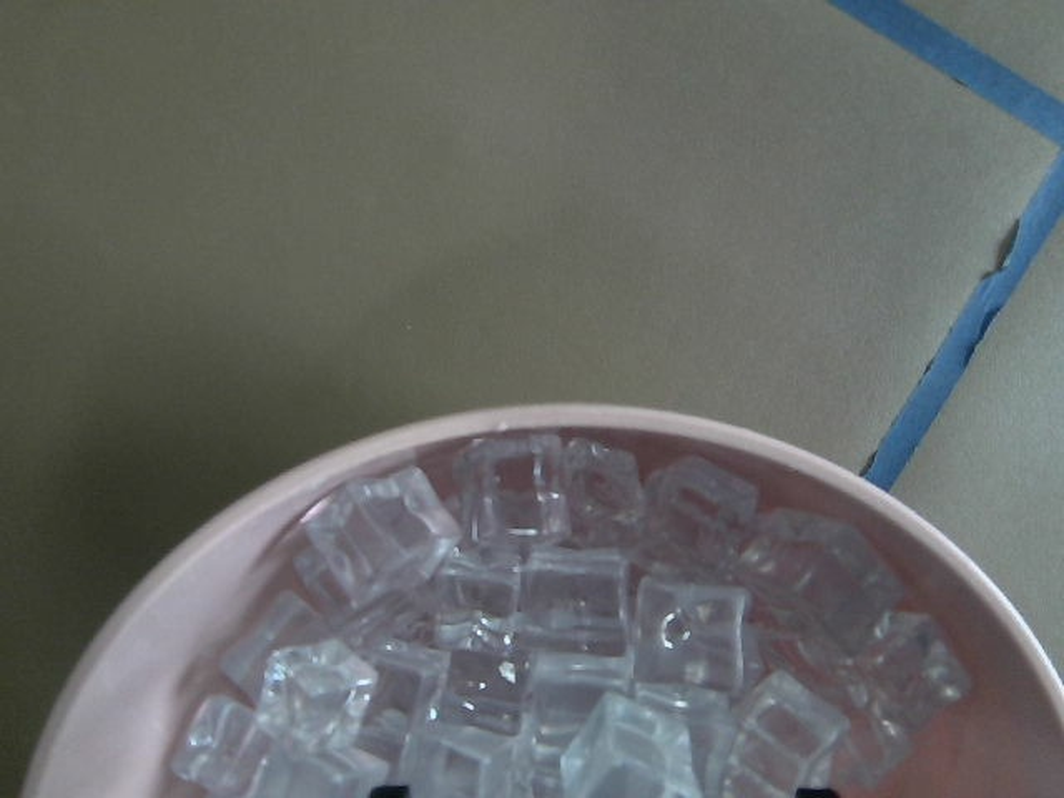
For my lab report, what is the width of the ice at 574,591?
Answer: Around 2.4 cm.
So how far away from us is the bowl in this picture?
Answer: Around 15.4 cm.
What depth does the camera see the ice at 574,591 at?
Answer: Around 17.5 cm.
